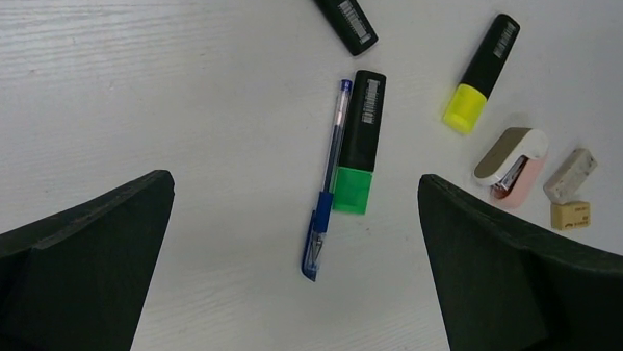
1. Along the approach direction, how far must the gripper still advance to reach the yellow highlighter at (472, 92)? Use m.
The yellow highlighter at (472, 92): 0.148 m.
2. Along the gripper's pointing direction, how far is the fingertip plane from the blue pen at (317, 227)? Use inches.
2.1 in in the pointing direction.
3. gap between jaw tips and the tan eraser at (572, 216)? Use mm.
About 322 mm straight-line.
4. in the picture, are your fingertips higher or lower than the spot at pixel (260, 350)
In the picture, the fingertips appear higher than the spot at pixel (260, 350).
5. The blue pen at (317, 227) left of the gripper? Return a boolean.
False
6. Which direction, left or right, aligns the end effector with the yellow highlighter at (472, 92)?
Right, that's it.
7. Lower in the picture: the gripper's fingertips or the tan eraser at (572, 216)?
In the picture, the tan eraser at (572, 216) appears lower than the gripper's fingertips.
